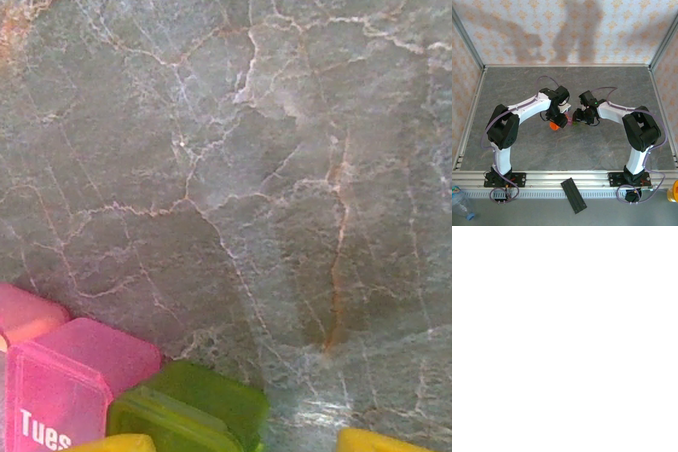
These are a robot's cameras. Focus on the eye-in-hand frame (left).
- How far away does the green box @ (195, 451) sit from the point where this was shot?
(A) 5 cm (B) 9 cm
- (B) 9 cm
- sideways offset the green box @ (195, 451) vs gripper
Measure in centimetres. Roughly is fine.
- 1 cm left.
